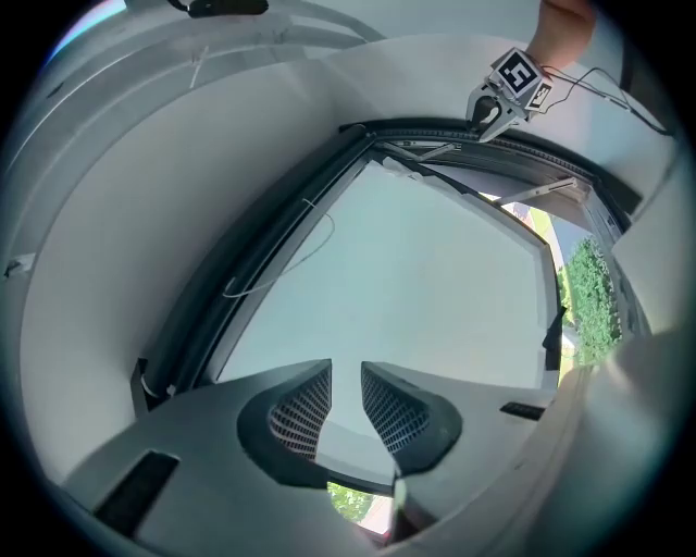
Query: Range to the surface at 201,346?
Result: Around 17.9 cm.
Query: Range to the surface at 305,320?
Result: Around 30.4 cm.
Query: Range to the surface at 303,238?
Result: Around 37.6 cm.
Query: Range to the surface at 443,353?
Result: Around 28.4 cm.
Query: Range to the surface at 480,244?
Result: Around 39.5 cm.
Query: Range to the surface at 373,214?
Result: Around 41.9 cm.
